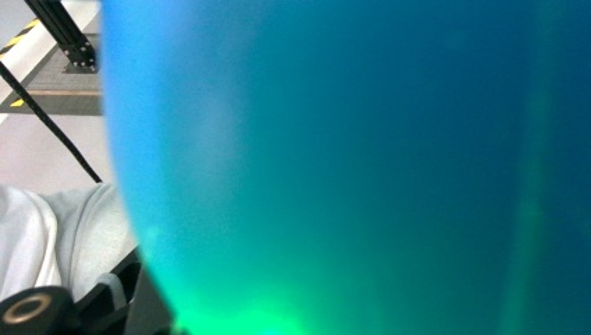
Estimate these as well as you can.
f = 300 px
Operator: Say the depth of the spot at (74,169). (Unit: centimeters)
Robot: 125.8
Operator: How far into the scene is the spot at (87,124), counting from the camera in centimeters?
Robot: 135.6
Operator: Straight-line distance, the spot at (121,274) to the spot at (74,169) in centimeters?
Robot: 147.3
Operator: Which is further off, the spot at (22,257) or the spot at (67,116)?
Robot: spot at (67,116)
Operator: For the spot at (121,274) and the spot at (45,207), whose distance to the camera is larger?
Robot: spot at (45,207)
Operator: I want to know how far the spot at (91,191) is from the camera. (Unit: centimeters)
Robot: 42.3
